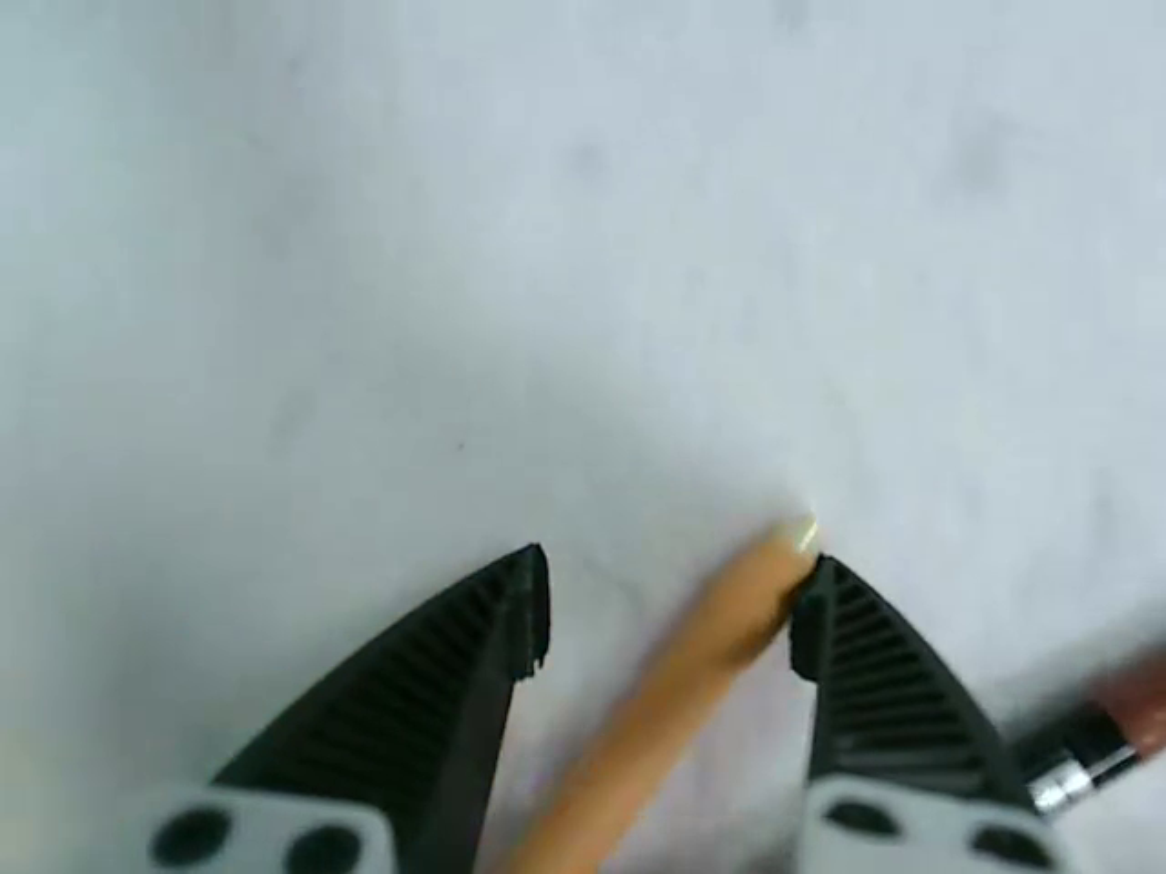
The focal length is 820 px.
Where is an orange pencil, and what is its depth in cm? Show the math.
Position in the image: (675, 692)
Opposite edges: (633, 681), (700, 731)
Apparent size = sqrt((700 - 633)^2 + (731 - 681)^2) = 84 px
Physical size ≈ 1.5 cm
Distance = focal length * physical size / apparent size = 820 * 1.5 / 84 = 14.6 cm
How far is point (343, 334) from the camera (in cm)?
15.1
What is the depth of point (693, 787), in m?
0.152
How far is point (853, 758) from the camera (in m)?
0.089
